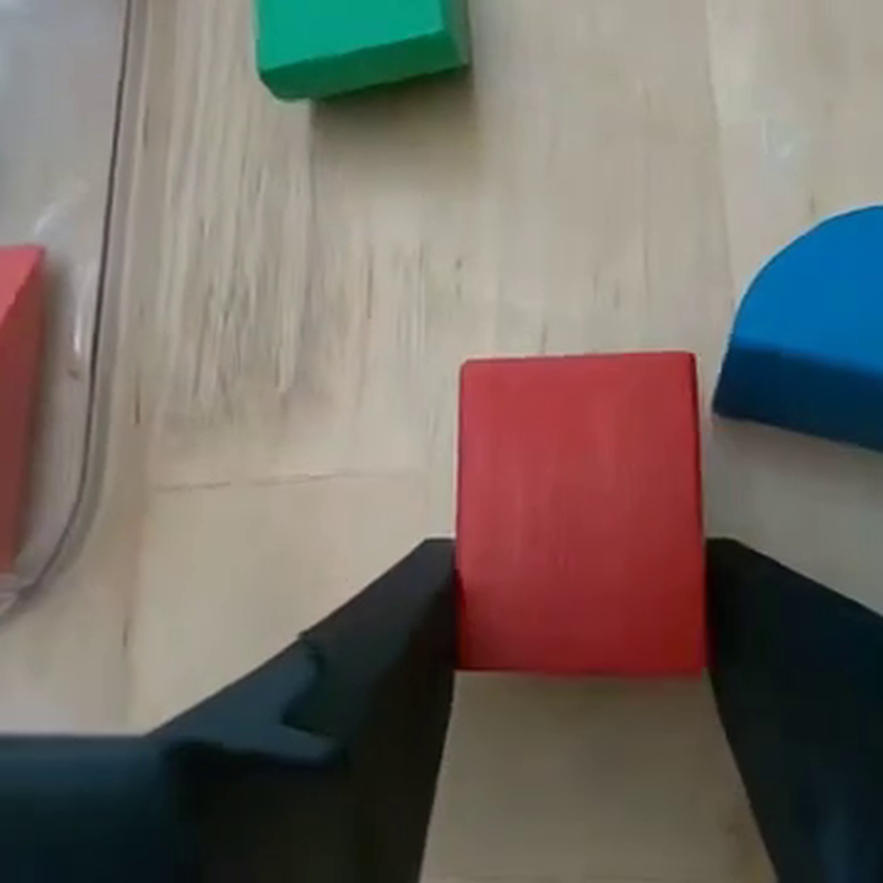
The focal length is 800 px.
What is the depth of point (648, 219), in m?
0.119
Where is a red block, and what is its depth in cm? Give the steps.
Location: (580, 450)
Endpoints: (576, 358), (583, 674)
Span in the image = √((583 - 576)² + (674 - 358)²) = 316 px
Physical span ≈ 3.7 cm
Distance = focal length · physical span / span in the image = 800 · 3.7 / 316 = 9.4 cm
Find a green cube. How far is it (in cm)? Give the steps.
Location: (339, 47)
Endpoints: (256, 50), (469, 50)
Span in the image = 469 - 256 = 213 px
Physical span ≈ 3.1 cm
Distance = focal length · physical span / span in the image = 800 · 3.1 / 213 = 11.6 cm
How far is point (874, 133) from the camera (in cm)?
11.6
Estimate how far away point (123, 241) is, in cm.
13.3
